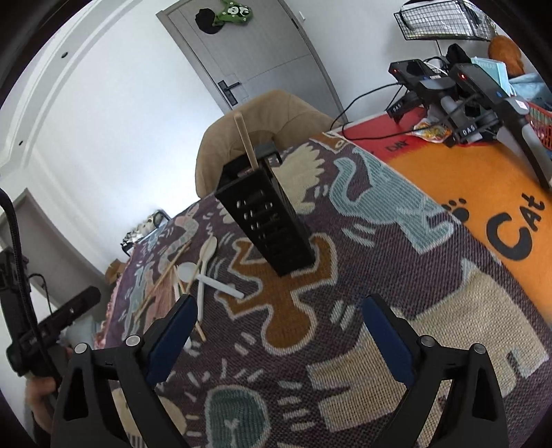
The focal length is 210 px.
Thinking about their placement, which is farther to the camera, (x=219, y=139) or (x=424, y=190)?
(x=219, y=139)

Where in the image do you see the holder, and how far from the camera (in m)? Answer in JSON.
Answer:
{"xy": [268, 220], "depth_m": 0.192}

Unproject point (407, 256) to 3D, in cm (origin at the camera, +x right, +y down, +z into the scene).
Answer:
(12.2, 1.9, 17.6)

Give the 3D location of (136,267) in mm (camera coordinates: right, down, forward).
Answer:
(-400, 85, 492)

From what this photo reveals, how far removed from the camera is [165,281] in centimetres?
35.6

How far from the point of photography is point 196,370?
0.636ft

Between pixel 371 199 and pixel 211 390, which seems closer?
pixel 211 390

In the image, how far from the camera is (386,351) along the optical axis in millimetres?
75

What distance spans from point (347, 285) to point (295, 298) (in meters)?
0.054

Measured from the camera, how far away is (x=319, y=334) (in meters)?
0.170

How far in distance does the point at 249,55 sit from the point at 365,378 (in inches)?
71.58

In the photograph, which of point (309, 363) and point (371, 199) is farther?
point (371, 199)

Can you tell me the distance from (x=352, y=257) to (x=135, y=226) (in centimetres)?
237.1

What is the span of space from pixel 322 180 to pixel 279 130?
14.99 inches

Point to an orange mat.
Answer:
(482, 192)

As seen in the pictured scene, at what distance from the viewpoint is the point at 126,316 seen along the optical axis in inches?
13.65

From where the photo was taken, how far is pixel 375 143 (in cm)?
35.5

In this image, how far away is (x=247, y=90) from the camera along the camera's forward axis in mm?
1335

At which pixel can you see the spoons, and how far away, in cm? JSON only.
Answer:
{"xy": [203, 272], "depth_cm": 30.1}

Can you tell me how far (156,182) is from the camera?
5.533ft

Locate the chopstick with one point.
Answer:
(246,141)
